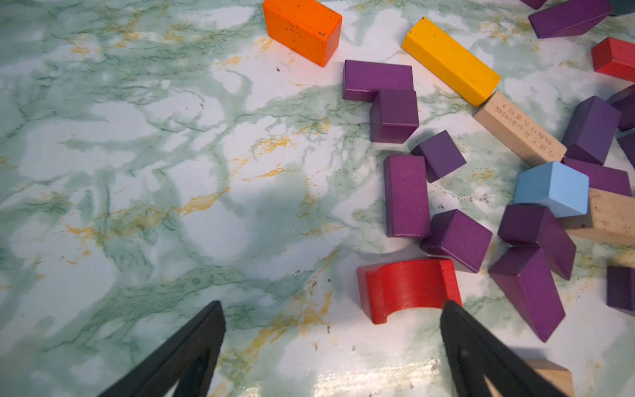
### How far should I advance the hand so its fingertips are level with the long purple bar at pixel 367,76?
About 14.5 cm, forward only.

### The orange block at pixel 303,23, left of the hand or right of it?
Should be left.

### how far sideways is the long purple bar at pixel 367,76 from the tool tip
3.3 cm to the right.

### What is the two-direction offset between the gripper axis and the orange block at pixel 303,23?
You'd move 2.0 cm to the left and 11.6 cm up.

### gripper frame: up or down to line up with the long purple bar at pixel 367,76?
Go up.

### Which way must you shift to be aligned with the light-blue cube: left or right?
right

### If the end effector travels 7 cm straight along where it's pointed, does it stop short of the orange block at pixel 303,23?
yes

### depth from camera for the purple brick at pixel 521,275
Estimated at 14.9 cm.

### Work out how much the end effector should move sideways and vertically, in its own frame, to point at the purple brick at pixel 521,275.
The alignment correction needed for the purple brick at pixel 521,275 in the gripper's frame is 12.9 cm to the right and 3.0 cm down.

